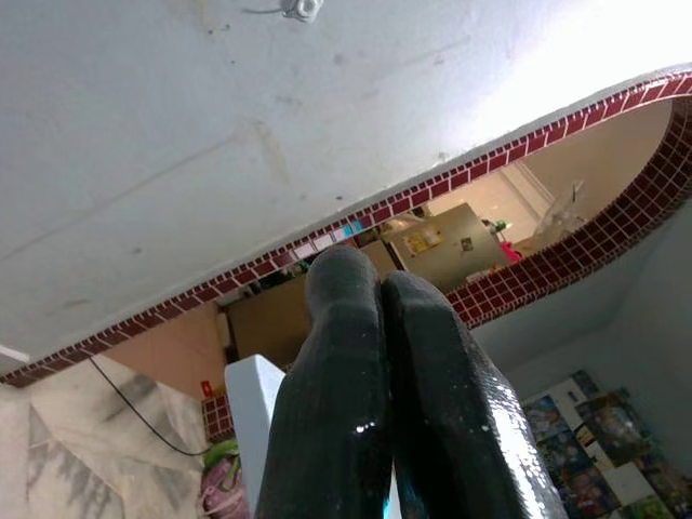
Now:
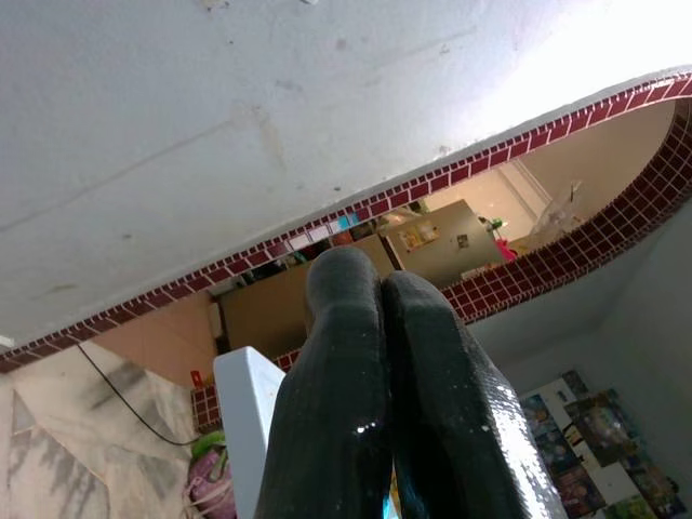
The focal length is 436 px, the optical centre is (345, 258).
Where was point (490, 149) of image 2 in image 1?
[488, 154]
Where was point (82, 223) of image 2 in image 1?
[93, 240]
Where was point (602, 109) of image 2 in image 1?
[598, 111]
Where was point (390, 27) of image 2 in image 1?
[385, 41]
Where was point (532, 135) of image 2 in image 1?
[529, 139]
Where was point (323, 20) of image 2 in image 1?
[320, 36]
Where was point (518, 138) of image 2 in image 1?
[516, 143]
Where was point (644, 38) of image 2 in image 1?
[636, 41]
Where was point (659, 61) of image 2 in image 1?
[652, 62]
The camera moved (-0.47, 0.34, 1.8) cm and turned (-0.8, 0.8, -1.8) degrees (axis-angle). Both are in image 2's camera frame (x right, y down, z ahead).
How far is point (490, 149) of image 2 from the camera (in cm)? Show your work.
In image 1: (488, 154)
Lens distortion: small
Corrected for the turn = (488, 154) rotated by (0.8, -0.8, 1.8) degrees = (485, 152)
Shift in x = 485 - 490 = -5 px, too small to triangulate
Estimated depth: about 95.8 cm
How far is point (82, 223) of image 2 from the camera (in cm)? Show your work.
In image 1: (93, 240)
Lens distortion: small
Corrected for the turn = (93, 240) rotated by (0.8, -0.8, 1.8) degrees = (85, 226)
Shift in x = 85 - 82 = 3 px, too small to triangulate
Estimated depth: about 80.4 cm
